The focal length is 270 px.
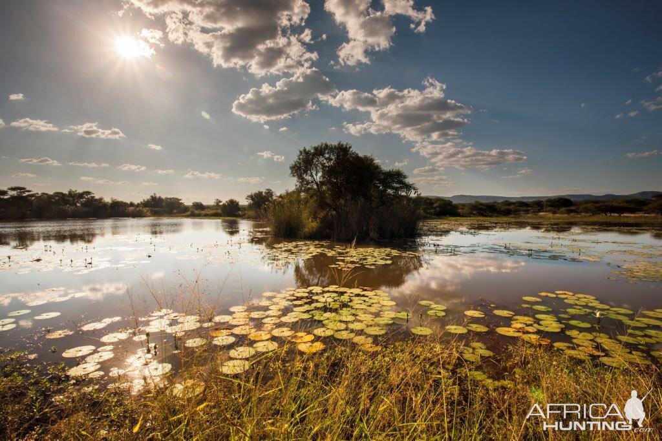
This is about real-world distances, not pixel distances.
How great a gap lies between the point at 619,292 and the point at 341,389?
7967mm

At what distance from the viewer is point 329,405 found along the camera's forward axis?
2303 millimetres

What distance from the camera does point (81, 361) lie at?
11.6 ft

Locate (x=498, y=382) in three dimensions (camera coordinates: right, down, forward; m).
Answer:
(1.86, 1.80, 3.00)

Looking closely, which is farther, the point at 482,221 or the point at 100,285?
the point at 482,221

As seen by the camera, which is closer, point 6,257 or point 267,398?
point 267,398

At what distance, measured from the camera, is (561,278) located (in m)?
7.82

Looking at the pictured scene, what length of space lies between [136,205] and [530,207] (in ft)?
275

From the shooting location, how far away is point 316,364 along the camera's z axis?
11.0 feet

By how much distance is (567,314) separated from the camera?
5160 millimetres

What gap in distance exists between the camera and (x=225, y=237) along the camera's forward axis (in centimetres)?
1894

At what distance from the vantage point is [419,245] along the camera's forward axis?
14852 mm

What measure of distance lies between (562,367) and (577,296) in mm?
4179

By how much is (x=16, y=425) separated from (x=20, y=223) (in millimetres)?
45811

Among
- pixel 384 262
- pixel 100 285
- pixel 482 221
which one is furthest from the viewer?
pixel 482 221

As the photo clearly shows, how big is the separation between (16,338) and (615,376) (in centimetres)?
805

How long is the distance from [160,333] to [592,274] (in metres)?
11.4

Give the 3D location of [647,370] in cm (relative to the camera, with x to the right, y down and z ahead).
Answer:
(384, 182, 328)

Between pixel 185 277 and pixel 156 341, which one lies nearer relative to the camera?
pixel 156 341

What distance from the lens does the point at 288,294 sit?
21.0ft

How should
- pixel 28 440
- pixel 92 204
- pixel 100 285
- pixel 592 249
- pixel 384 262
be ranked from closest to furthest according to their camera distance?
1. pixel 28 440
2. pixel 100 285
3. pixel 384 262
4. pixel 592 249
5. pixel 92 204

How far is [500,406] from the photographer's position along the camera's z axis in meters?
2.56

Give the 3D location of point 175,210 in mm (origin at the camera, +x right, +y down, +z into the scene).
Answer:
(-38424, -2556, 66875)
